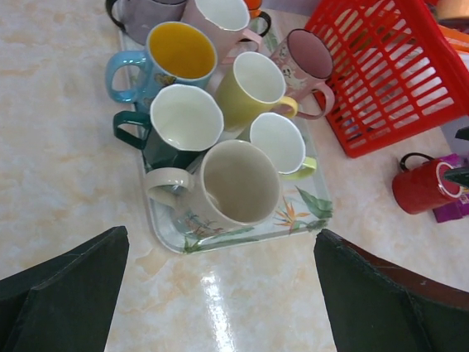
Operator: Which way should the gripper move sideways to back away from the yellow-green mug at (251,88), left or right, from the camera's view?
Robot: left
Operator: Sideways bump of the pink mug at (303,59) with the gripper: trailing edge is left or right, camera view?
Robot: left
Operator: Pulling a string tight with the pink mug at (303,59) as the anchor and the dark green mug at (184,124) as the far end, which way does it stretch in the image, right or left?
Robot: left
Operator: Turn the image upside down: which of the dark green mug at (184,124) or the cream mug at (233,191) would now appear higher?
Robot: the cream mug
